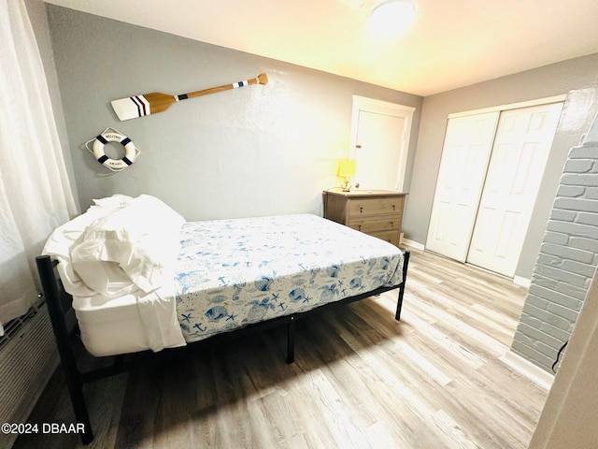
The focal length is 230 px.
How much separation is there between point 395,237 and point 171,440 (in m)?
2.90

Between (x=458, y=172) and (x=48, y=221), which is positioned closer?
(x=48, y=221)

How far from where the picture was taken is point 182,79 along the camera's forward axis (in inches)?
86.0

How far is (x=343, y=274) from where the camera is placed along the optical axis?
5.14ft

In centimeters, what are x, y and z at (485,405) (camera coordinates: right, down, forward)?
(104, 101, 128)

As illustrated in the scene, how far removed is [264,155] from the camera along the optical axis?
2.67 meters

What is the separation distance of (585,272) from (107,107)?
3.50 metres

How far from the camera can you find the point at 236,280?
1.25 metres

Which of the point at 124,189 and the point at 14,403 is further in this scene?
the point at 124,189

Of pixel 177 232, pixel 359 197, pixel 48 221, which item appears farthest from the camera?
pixel 359 197

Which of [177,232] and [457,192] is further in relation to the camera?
[457,192]

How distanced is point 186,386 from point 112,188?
183 cm

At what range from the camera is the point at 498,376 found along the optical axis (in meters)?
1.46

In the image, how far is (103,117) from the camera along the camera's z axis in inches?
77.5

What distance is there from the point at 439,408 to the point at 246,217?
231 cm

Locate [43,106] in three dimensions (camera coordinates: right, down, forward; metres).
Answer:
(-1.63, -0.75, 1.46)

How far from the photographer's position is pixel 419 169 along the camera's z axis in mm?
3723

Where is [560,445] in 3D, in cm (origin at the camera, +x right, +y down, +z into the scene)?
(50, 42, 44)

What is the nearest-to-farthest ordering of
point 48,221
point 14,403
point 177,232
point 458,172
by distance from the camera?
point 14,403
point 48,221
point 177,232
point 458,172

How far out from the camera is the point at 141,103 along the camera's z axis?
2041 millimetres

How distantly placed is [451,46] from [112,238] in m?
2.98

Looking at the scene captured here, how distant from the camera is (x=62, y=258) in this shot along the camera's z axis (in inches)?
39.0

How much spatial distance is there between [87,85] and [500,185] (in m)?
4.38
